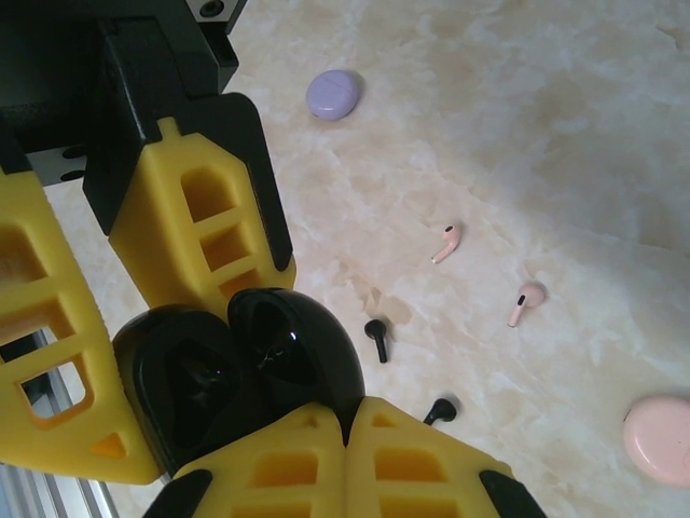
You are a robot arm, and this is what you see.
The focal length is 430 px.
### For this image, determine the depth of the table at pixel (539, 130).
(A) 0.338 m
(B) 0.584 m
A

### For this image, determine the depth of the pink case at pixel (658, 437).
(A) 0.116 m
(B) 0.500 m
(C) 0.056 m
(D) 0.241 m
D

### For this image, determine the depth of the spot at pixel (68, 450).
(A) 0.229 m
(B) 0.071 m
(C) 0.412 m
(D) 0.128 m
B

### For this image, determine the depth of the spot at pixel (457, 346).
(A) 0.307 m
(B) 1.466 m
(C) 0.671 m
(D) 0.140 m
A

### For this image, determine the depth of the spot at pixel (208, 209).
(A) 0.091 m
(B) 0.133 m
A

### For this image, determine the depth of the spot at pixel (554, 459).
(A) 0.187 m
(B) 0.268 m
B

